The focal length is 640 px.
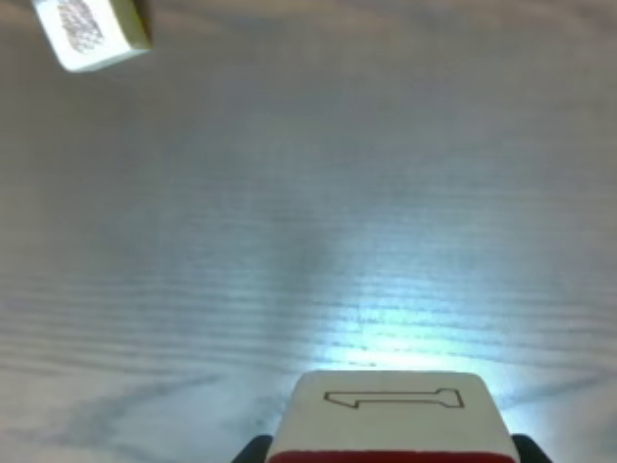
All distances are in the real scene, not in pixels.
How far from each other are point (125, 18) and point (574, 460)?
0.33m

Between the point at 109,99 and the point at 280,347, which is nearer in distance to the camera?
the point at 109,99

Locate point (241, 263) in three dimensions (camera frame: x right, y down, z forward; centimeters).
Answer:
(-3.4, 1.7, 34.0)

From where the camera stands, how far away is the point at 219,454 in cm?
37.2

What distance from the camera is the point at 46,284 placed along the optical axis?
0.35 metres

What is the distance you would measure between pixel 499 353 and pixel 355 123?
0.15 metres

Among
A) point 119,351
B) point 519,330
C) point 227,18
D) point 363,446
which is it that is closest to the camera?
point 363,446

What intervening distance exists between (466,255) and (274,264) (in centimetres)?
10.0

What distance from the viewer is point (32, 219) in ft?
1.13

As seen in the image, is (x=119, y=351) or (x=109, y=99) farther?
(x=119, y=351)

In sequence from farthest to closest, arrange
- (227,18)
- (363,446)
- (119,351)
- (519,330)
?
(119,351), (519,330), (227,18), (363,446)

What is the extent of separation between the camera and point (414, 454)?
0.07 m

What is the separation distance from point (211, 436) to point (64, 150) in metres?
0.17

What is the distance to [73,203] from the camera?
340 mm

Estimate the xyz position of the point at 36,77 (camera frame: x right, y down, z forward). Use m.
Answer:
(-0.129, -0.073, 0.324)

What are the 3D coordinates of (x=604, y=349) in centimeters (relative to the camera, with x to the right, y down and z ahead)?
(16.2, 6.5, 33.4)

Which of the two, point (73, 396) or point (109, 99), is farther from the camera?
point (73, 396)

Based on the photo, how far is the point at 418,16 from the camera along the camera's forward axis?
299mm

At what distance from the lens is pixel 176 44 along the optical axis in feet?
1.03

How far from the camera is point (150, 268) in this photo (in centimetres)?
34.5

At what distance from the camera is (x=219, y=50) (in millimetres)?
312

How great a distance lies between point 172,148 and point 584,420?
268mm

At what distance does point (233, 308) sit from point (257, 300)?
0.044 feet
